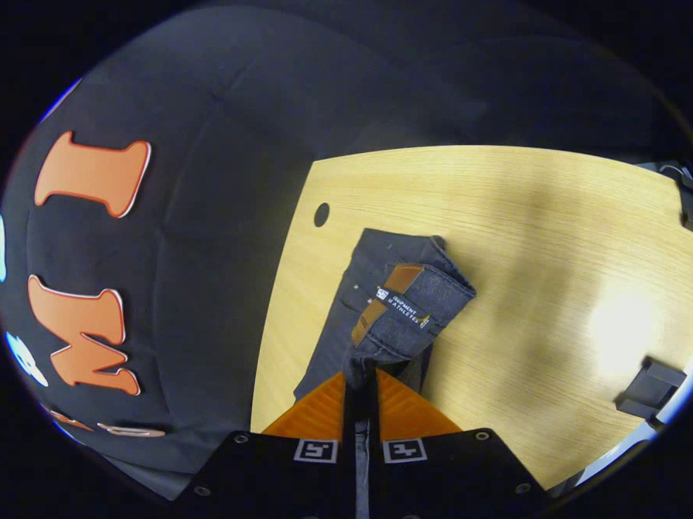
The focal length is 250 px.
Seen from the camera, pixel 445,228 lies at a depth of 0.284 m.
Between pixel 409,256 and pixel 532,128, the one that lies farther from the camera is pixel 532,128.
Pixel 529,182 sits 0.204 m from the camera.
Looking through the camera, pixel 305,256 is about 0.511 m away.
